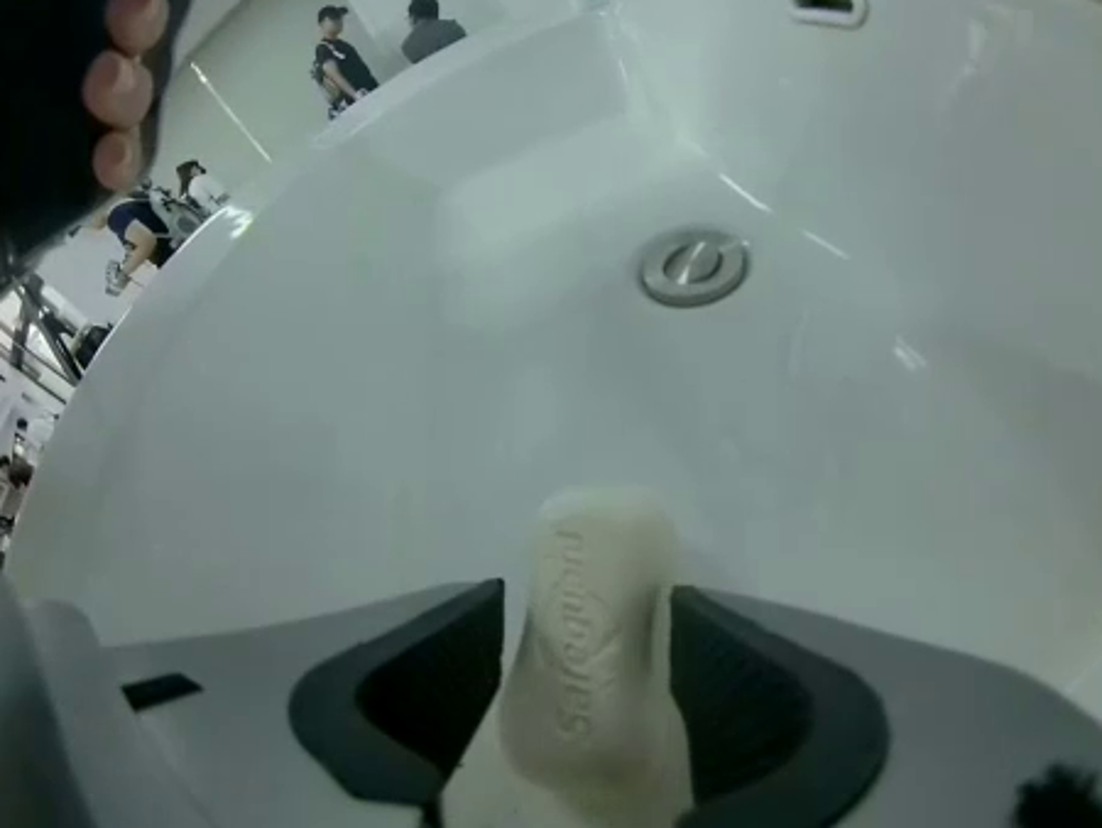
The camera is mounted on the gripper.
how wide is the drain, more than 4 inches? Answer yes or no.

no

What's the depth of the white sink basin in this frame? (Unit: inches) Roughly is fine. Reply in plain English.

Somewhere near 4 inches.

